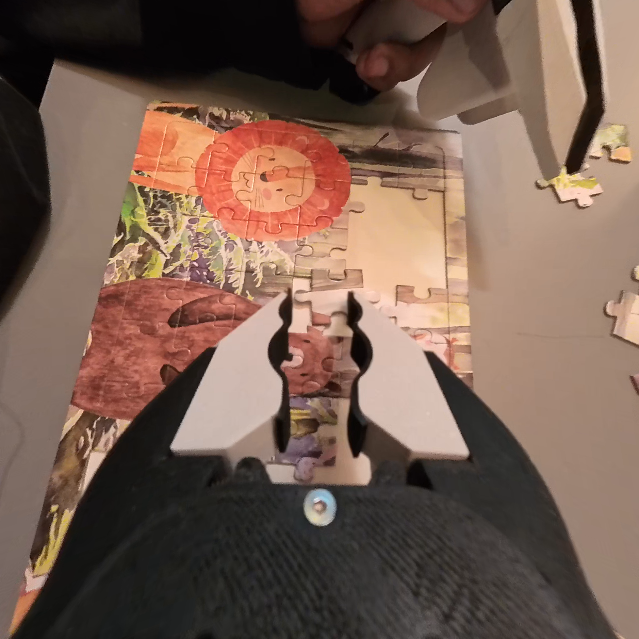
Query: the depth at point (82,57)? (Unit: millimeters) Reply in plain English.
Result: The camera is separated from point (82,57) by 192 millimeters.
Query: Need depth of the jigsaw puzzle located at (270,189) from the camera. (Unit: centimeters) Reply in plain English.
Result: The jigsaw puzzle located at (270,189) is at a depth of 18 centimeters.
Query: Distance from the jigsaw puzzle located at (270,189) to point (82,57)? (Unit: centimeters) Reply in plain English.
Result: In the real scene, point (82,57) and the jigsaw puzzle located at (270,189) are separated by 17 centimeters, point to point.
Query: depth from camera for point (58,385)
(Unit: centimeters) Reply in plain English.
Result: The depth of point (58,385) is 15 centimeters.
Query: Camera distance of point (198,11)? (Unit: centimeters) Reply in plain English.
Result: The range from the camera to point (198,11) is 16 centimeters.
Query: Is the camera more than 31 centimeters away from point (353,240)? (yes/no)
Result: no
